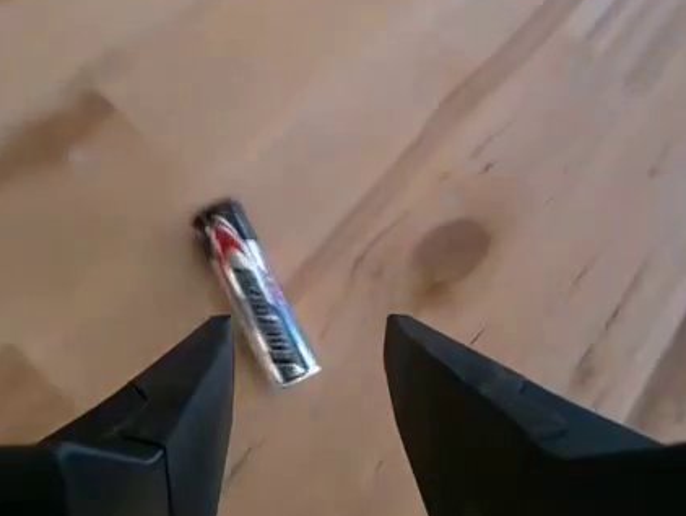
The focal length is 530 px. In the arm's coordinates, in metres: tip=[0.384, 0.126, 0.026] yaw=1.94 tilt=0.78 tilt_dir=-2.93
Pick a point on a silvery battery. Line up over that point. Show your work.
Silvery battery: pixel (257, 293)
Going straight down, the gripper lands at: (295, 357)
Gap right in the picture ≈ -0.010 m
Gap up in the picture ≈ 0.015 m
Picture right, in the arm's axes = (cos(yaw), sin(yaw)) = (cos(1.94), sin(1.94)) = (-0.361, 0.933)
Picture up, in the arm's axes = (-sin(yaw), cos(yaw)) = (-0.933, -0.361)
Move = gap right × picture right + gap up × picture up = -0.010 × (-0.361, 0.933) + 0.015 × (-0.933, -0.361) = (-0.010, -0.015) m
Goal = tip + move = (0.384, 0.126) + (-0.010, -0.015) = (0.374, 0.111) m
Distance to move = √((-0.010)² + (-0.015)²) = 0.018 m
Already lined up (within 0.02 m)? 0.018 < 0.02, so yes
